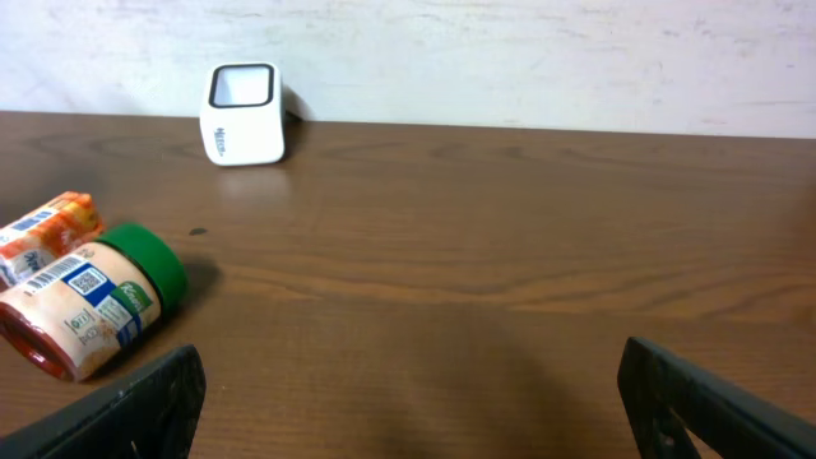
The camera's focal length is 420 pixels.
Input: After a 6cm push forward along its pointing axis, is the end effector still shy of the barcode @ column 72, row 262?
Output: yep
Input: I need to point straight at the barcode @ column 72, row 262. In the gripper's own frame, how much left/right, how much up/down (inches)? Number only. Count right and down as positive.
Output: [-7.7, 1.8]
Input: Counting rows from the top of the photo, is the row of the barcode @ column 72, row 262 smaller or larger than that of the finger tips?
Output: smaller
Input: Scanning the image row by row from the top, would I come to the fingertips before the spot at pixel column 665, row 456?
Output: yep
